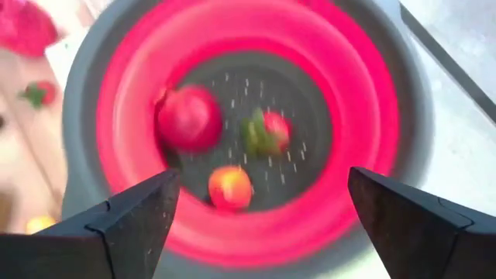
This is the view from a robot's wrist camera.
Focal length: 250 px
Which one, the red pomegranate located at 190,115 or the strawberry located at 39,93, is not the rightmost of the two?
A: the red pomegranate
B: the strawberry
B
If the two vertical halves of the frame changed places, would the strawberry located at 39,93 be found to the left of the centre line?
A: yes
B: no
B
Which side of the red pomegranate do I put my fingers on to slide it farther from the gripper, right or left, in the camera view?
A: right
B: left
A
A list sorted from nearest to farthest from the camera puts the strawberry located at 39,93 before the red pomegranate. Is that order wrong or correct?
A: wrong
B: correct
A
